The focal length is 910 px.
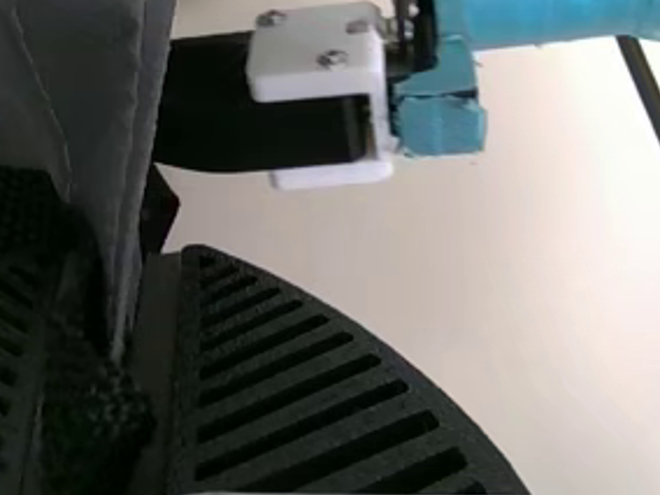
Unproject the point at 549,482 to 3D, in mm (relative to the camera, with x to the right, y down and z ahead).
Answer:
(94, 102, 426)

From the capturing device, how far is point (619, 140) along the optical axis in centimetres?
50.5

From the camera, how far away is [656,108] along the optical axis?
528 millimetres

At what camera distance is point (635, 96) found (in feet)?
1.710

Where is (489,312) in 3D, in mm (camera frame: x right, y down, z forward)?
(69, 29, 427)

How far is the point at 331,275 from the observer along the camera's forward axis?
1.254 ft

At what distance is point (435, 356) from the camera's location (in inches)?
15.90

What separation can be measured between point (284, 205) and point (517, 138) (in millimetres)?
144

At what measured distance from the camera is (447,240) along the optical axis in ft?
1.386

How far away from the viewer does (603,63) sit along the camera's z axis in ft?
1.678

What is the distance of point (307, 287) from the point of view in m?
0.374

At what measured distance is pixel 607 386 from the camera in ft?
1.506

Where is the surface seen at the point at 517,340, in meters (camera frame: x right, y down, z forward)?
(0.083, 0.041, 0.433)
